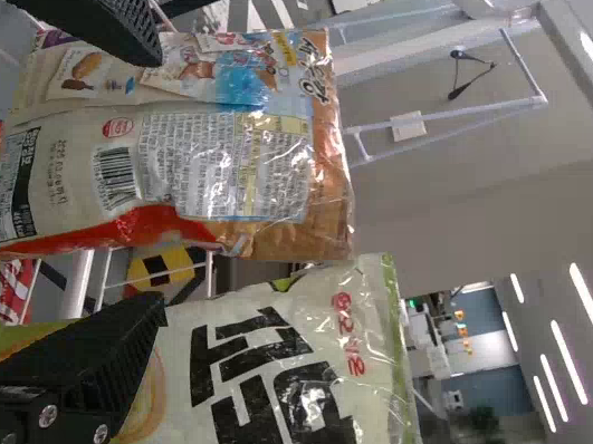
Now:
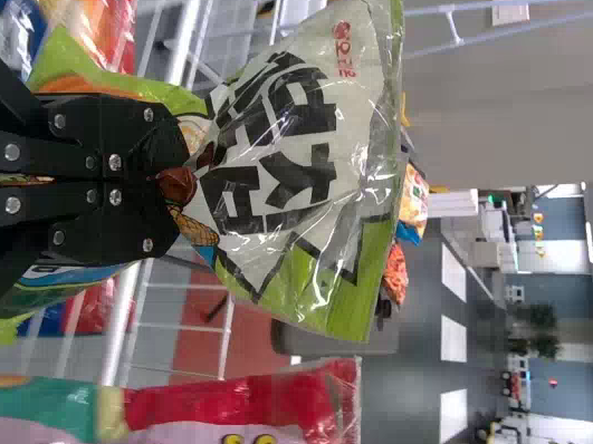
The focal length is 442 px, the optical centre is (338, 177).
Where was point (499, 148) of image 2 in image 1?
[420, 255]
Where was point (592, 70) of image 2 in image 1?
[490, 173]
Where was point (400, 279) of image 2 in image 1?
hidden
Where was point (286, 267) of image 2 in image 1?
out of view
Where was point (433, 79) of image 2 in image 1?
hidden
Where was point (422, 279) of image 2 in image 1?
hidden
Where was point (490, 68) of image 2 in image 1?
[400, 180]
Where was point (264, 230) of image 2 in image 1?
out of view
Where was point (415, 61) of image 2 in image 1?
hidden
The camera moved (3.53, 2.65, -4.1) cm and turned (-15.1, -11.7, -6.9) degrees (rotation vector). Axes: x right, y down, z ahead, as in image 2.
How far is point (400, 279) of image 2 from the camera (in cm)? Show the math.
In image 1: hidden, so can't triangulate
Estimated depth ≈ 131.7 cm
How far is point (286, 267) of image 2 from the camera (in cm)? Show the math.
In image 1: out of view, so can't triangulate
Estimated depth ≈ 16.9 cm
